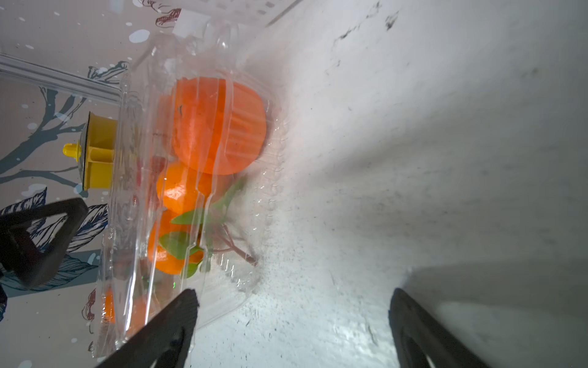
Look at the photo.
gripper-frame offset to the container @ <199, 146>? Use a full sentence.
Using the gripper's own axes, the move from the fingertips to the container @ <199, 146> is 6.7 cm to the left, 4.4 cm up and 7.7 cm forward.
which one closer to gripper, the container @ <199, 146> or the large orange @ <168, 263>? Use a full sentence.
Out of the container @ <199, 146> and the large orange @ <168, 263>, the TCP is closer to the container.
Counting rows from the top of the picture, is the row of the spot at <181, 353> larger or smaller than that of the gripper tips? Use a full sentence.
The row number is larger for the spot at <181, 353>.
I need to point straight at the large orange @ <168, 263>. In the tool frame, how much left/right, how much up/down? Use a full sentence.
In the end effector's frame, pointing the fingers straight at the large orange @ <168, 263> calls for a shift of 11.4 cm to the left and 5.9 cm down.
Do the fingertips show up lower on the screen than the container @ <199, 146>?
Yes.
